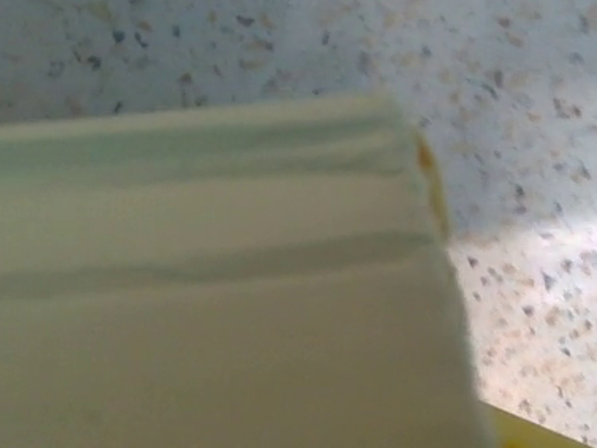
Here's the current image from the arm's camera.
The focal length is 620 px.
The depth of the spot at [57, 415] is 6.8 centimetres.
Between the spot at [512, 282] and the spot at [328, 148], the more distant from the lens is the spot at [512, 282].
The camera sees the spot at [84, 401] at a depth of 6.8 centimetres.
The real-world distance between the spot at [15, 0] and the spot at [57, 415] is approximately 5.5 centimetres.
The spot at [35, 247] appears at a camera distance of 7.7 centimetres.
